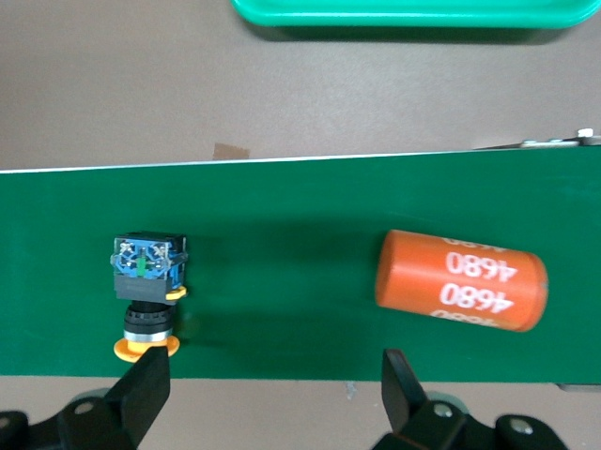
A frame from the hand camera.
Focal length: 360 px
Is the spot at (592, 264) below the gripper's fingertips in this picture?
no

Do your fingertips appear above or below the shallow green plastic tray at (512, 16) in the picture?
below

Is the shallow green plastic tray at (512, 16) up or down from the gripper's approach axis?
up

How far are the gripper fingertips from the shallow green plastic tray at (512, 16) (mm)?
257

